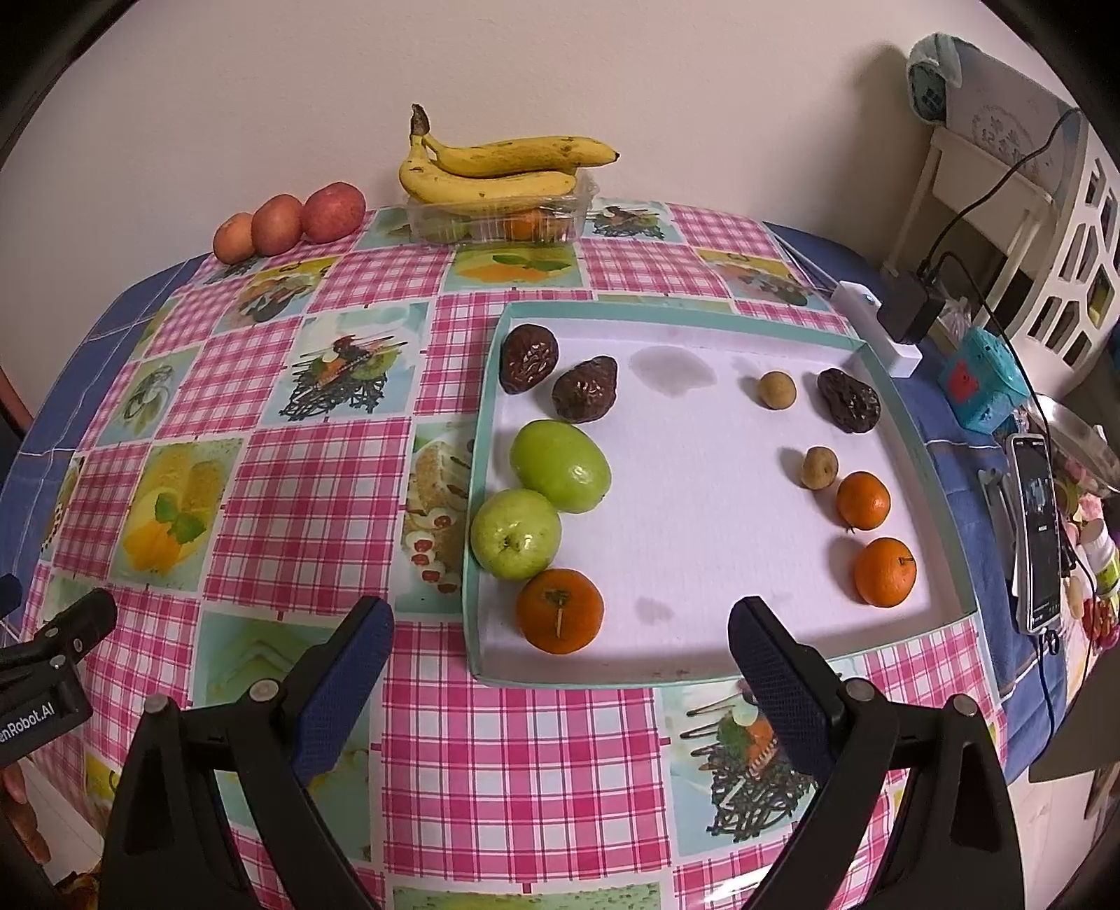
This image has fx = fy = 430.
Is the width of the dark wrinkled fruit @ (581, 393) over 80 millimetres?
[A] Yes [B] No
B
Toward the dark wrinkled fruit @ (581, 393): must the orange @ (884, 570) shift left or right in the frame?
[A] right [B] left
B
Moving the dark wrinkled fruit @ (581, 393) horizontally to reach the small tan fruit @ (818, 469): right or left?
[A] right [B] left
A
